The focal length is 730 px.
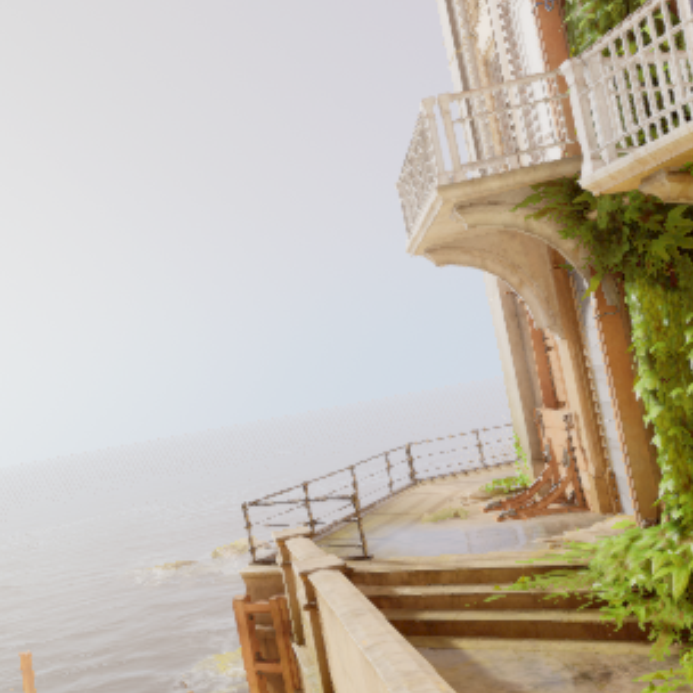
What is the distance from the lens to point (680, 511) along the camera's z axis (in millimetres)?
8780

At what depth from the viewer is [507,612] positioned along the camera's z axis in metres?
8.83

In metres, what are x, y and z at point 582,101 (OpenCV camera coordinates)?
(2.06, -2.22, 7.51)

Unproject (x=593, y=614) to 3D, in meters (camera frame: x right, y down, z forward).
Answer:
(2.57, 2.94, 8.41)

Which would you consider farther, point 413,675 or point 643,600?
point 643,600

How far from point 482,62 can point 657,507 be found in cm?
878

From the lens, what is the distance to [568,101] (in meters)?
9.90

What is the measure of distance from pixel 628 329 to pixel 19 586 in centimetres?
6282

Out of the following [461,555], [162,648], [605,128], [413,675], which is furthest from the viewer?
[162,648]

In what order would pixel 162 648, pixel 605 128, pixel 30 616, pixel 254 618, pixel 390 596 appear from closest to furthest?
pixel 605 128 < pixel 390 596 < pixel 254 618 < pixel 162 648 < pixel 30 616

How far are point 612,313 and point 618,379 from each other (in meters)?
0.80

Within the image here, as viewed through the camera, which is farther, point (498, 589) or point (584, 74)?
point (498, 589)

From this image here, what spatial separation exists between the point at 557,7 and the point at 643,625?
7.27 m

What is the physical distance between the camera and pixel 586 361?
39.0 ft

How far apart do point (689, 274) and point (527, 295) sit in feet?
12.1

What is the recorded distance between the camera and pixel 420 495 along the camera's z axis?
54.8 feet

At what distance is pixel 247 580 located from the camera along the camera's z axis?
444 inches

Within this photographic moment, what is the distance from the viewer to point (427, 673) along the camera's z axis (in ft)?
15.2

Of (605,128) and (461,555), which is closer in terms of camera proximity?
(605,128)

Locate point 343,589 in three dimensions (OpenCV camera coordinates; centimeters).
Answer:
(-8, 233, 692)

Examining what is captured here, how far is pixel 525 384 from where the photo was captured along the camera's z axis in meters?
14.6

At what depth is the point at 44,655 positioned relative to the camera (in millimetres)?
37710

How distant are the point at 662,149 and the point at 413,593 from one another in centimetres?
567
